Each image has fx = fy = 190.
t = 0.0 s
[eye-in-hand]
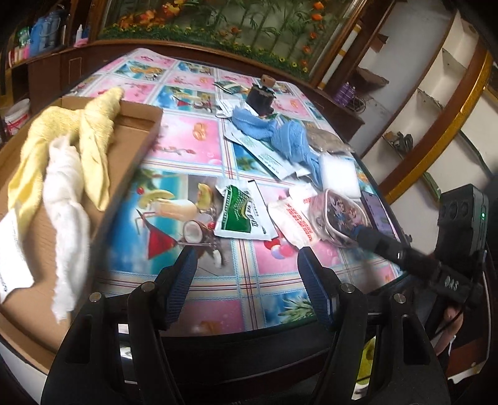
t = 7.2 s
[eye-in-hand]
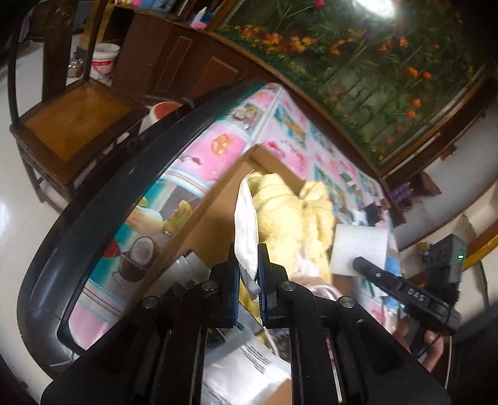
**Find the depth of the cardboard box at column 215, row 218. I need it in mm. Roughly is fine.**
192

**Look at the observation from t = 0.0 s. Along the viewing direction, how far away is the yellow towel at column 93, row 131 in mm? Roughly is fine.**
153

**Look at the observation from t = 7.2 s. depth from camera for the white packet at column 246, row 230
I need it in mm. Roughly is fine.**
107

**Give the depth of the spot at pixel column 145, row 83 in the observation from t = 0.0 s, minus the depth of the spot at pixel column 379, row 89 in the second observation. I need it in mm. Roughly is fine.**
-653

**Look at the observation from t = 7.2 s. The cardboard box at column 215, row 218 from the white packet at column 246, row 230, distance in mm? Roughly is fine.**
90

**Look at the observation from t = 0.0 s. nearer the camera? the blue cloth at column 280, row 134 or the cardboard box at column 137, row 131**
cardboard box

